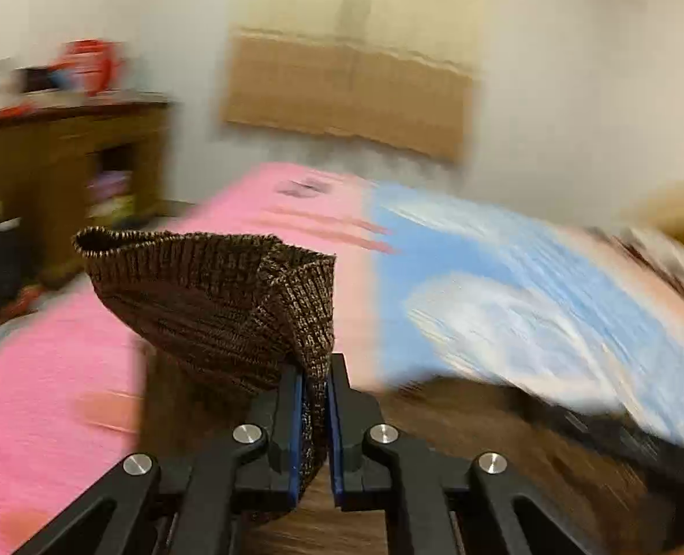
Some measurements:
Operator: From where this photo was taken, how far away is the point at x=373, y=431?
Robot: The camera is 8.2 centimetres from the point at x=373, y=431.
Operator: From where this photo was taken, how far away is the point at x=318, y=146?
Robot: The camera is 203.7 centimetres from the point at x=318, y=146.
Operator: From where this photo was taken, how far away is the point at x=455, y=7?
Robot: The camera is 158.8 centimetres from the point at x=455, y=7.
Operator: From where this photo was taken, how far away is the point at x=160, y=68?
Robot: The camera is 178.0 centimetres from the point at x=160, y=68.
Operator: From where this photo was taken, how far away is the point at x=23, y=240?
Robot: The camera is 103.1 centimetres from the point at x=23, y=240.
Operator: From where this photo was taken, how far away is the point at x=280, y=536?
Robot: The camera is 16.7 centimetres from the point at x=280, y=536.
